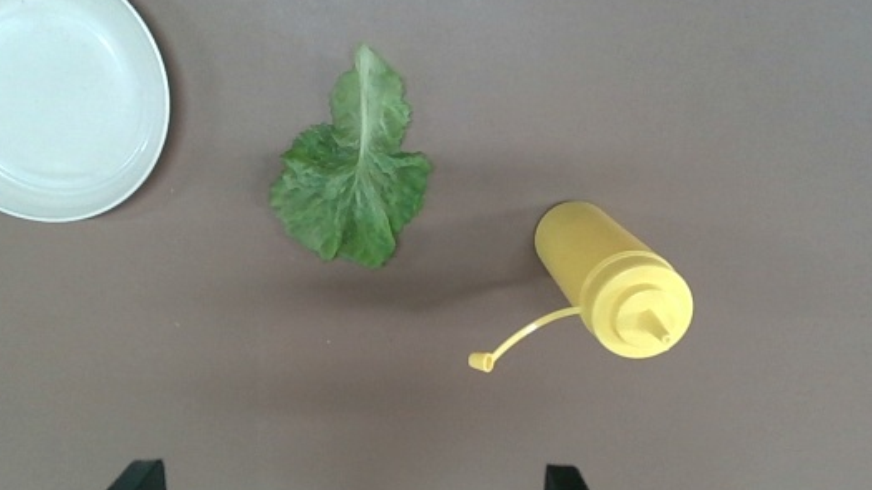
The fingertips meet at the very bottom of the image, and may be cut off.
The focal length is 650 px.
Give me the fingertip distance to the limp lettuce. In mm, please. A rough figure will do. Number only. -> 362
